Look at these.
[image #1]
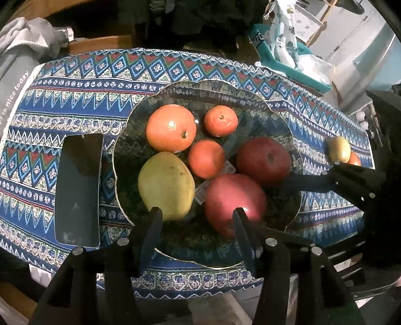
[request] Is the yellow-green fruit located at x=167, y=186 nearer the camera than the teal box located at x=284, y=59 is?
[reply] Yes
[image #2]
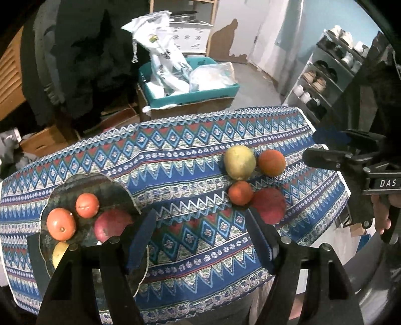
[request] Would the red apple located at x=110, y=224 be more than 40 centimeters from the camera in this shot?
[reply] No
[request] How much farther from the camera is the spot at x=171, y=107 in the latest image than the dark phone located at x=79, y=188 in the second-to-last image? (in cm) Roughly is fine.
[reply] 29 centimeters
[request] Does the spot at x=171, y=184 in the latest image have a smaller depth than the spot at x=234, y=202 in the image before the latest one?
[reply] No
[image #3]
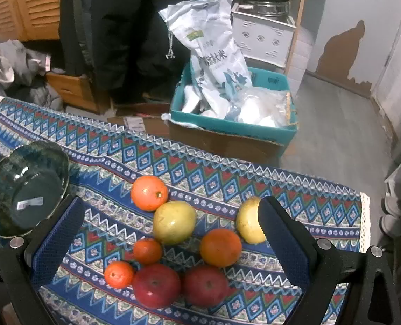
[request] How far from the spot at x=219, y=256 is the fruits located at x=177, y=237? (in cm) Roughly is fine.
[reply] 7 centimeters
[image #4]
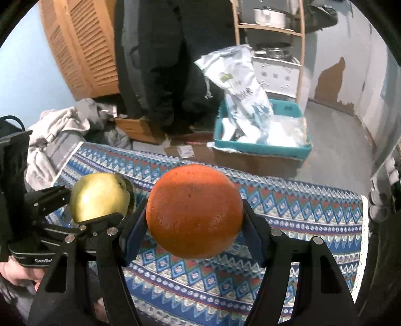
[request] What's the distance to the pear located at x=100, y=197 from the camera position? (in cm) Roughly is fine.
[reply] 13 centimeters
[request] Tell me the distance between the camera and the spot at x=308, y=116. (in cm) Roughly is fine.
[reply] 101 centimeters
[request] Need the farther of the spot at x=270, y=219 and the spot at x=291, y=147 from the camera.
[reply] The spot at x=291, y=147
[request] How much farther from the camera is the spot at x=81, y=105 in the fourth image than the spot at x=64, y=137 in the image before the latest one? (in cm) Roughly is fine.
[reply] 28 centimeters
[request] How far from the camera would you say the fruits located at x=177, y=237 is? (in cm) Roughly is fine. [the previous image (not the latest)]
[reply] 32 centimeters
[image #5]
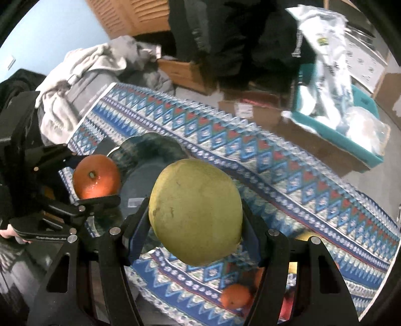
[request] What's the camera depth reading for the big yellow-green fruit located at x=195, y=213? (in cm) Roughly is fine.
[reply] 8 centimeters
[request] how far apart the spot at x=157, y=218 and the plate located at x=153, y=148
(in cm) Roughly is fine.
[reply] 29 centimeters
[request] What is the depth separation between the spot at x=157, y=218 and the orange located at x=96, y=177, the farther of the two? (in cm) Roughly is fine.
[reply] 6 centimeters
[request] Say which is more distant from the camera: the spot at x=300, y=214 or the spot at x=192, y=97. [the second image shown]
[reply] The spot at x=192, y=97
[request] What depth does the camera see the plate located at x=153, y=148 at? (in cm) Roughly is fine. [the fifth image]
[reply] 35 centimeters
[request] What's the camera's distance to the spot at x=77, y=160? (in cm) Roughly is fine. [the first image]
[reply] 18 centimeters
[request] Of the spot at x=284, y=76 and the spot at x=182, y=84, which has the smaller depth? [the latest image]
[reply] The spot at x=284, y=76
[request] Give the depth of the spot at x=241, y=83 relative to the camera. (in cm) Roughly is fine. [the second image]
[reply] 126 centimeters
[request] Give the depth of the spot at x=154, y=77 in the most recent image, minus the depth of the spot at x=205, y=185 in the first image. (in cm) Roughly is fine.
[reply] 58 centimeters
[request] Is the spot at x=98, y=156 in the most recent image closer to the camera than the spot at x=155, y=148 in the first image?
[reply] Yes
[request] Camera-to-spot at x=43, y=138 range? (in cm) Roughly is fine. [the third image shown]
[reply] 45 centimeters
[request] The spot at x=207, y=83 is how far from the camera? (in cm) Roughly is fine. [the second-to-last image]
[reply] 46 centimeters
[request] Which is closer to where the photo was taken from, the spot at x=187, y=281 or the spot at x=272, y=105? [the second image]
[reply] The spot at x=187, y=281
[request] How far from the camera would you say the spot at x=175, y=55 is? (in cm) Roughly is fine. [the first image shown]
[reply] 25 centimeters
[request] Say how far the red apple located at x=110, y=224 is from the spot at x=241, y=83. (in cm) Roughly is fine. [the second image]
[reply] 150 centimeters
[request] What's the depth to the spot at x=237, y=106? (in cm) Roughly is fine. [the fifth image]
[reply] 60 centimeters
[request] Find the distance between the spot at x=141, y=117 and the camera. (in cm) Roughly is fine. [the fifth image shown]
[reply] 40 centimeters
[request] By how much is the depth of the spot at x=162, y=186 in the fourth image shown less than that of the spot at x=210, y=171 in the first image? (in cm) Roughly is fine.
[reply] 9 centimeters
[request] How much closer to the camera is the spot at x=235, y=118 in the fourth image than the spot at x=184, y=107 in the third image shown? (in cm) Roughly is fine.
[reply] 9 centimeters
